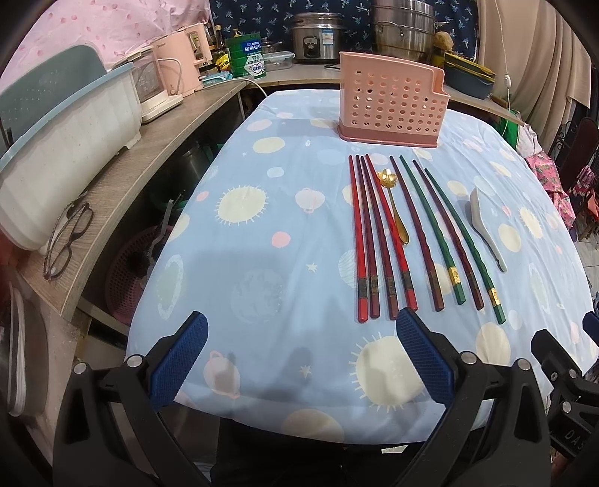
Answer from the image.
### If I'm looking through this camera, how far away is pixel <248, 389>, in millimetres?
approximately 153 mm

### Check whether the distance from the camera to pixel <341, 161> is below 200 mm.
no

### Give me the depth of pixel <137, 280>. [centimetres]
approximately 54.5 cm

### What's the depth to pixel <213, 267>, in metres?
approximately 0.221 m

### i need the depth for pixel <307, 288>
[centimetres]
approximately 20.2 cm

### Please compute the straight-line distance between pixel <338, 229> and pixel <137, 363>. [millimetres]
approximately 214 mm

